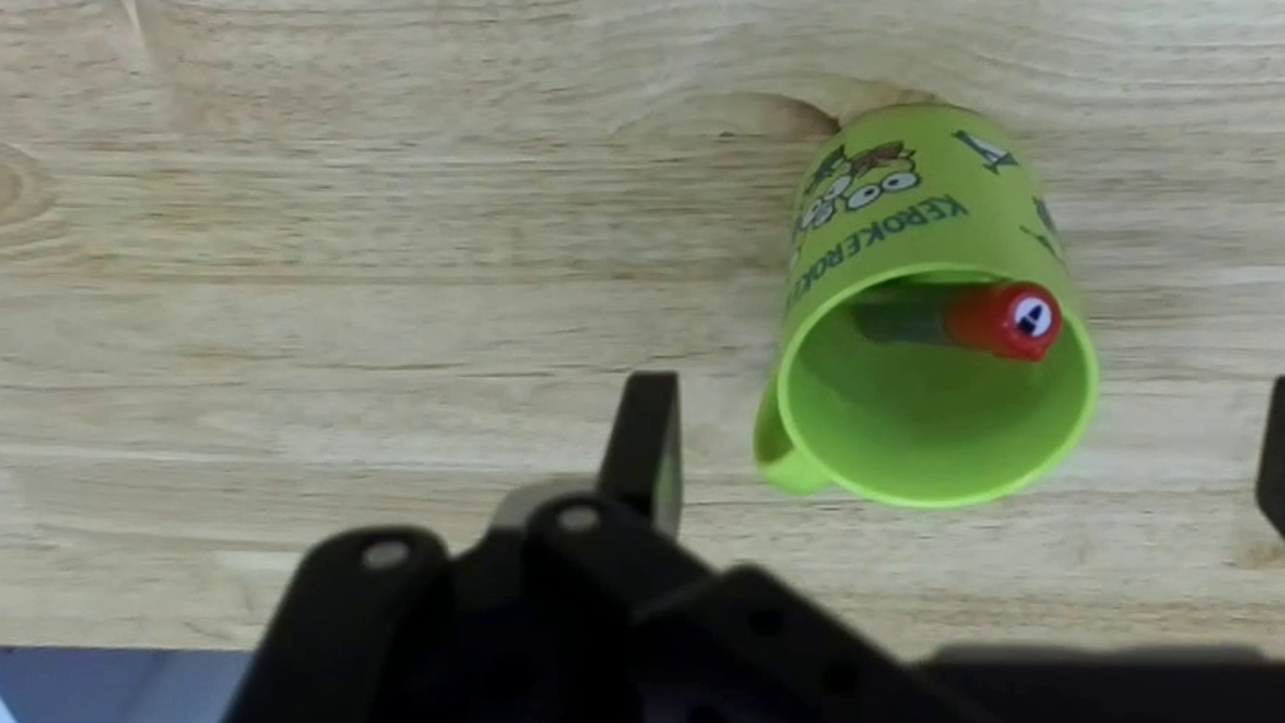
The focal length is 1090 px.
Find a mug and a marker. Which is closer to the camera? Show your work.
Mug: at (929, 425), depth: about 33.1 cm
Marker: at (996, 318), depth: about 25.8 cm
Depths: 25.8 < 33.1
Closer to the camera: marker
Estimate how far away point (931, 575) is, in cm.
47.5
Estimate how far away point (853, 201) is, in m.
0.310
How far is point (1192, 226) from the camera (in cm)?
36.9
